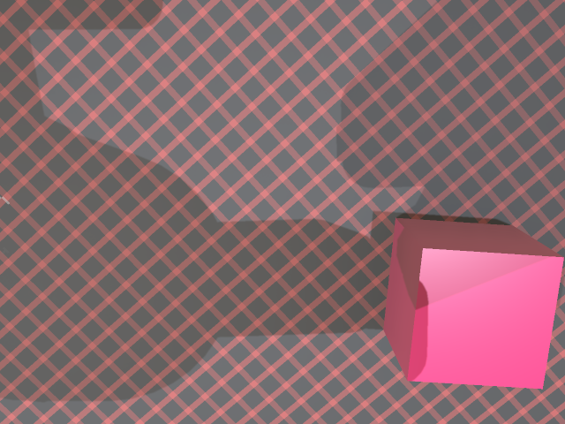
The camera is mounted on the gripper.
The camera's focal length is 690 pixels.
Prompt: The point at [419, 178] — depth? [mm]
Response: 229

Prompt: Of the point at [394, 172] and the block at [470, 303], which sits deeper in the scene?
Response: point at [394, 172]

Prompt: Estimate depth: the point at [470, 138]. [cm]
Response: 22.6

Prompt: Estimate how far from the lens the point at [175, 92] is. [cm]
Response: 22.1

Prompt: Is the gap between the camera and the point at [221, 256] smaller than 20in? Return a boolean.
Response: true

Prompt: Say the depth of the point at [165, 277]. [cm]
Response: 23.3

